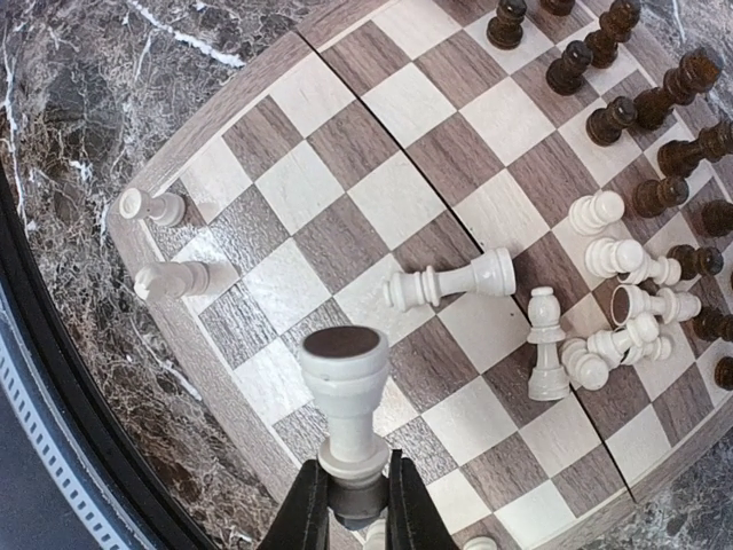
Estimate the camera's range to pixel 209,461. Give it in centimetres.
In camera coordinates, pixel 209,461 has a depth of 20.3 cm.
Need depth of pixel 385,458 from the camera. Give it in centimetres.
The camera sees pixel 385,458 at a depth of 8.0 cm.
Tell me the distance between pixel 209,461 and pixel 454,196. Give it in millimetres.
The vector from pixel 209,461 to pixel 454,196 has a length of 195 mm.
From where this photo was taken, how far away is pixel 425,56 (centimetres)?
The distance between the lens and pixel 425,56 is 15.0 cm.
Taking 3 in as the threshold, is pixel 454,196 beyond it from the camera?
yes
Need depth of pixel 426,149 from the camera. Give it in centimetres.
Pixel 426,149 sits 15.1 cm from the camera.
